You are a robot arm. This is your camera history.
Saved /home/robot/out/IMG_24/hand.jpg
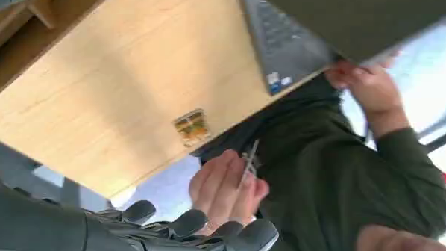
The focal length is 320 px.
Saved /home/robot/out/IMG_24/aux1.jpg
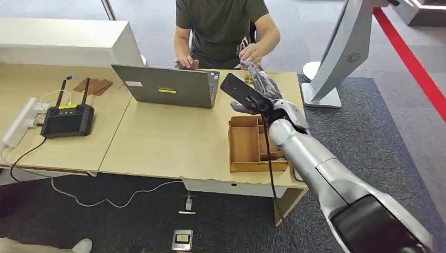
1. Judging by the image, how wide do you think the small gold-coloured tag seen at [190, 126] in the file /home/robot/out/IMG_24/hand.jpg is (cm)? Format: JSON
{"result_cm": 5.5}
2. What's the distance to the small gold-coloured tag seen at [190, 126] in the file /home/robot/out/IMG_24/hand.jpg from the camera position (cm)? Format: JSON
{"result_cm": 61.1}
